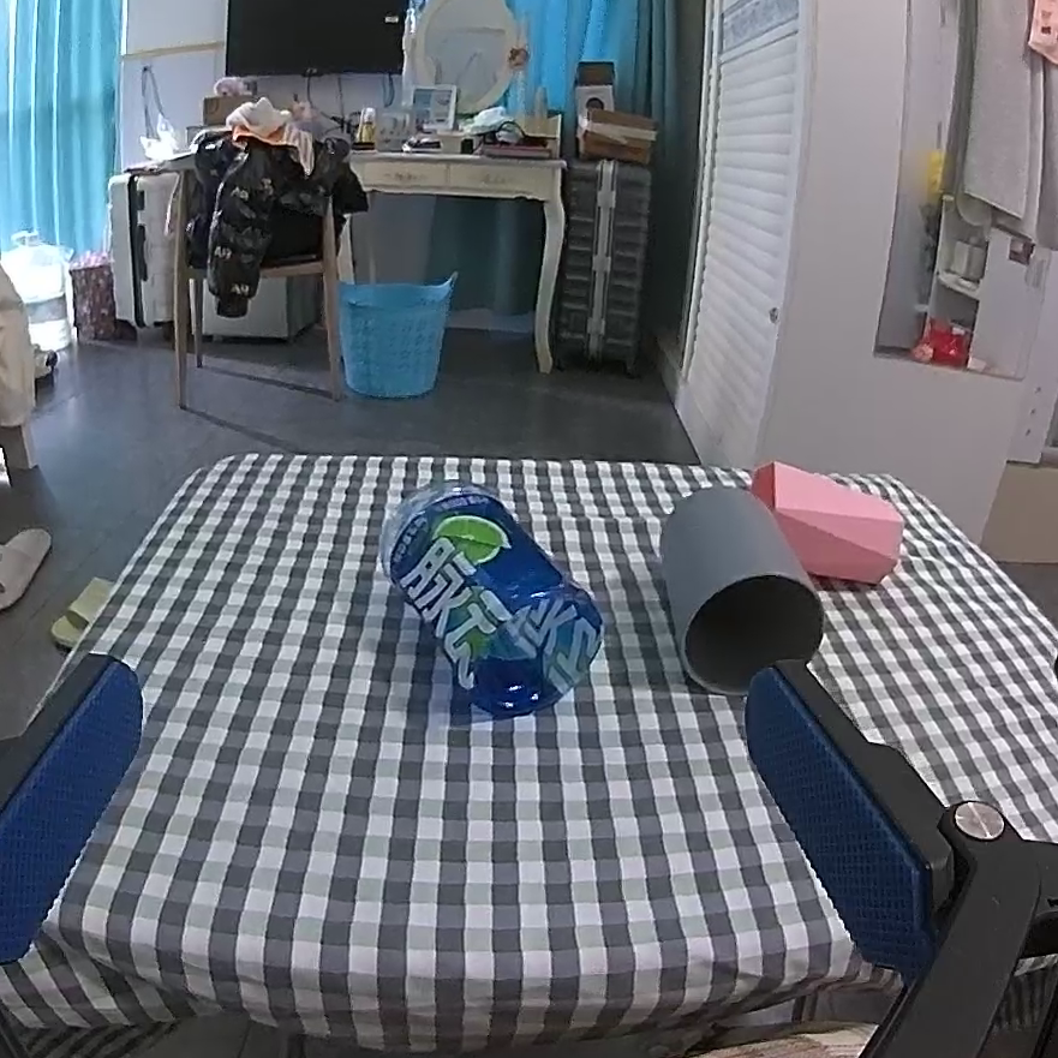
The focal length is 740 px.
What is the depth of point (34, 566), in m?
1.238
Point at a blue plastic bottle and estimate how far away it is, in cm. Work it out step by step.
Position in the image: (518, 631)
Opposite edges: (435, 635), (542, 551)
Size in the image = √((542 - 435)² + (635 - 551)²) = 136 px
Real size ≈ 5.9 cm
Distance from the camera = focal length × real size / size in the image = 740 × 5.9 / 136 = 32.1 cm
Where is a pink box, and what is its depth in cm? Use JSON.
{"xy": [844, 533], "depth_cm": 39.1}
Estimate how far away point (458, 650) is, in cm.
30.1
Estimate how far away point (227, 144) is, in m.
1.664
